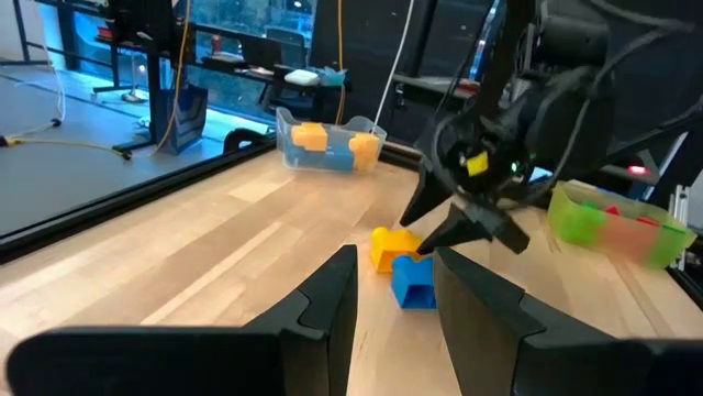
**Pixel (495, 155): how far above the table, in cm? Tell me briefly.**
It's 15.9 cm up.

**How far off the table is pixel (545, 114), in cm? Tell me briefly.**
Its height is 21.4 cm.

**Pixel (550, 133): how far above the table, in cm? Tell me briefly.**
It's 20.1 cm up.

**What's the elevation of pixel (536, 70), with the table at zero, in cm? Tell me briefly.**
It's 24.3 cm up.

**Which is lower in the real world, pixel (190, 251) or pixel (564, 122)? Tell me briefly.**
It's pixel (190, 251).

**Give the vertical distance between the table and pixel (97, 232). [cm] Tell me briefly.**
It's 0.0 cm up.

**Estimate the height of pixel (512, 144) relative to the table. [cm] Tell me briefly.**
It's 17.4 cm up.

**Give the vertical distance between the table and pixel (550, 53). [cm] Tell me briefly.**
Its height is 25.9 cm.

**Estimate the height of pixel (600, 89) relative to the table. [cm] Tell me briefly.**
Its height is 24.0 cm.

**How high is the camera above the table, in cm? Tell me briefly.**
The camera is at 24.5 cm.

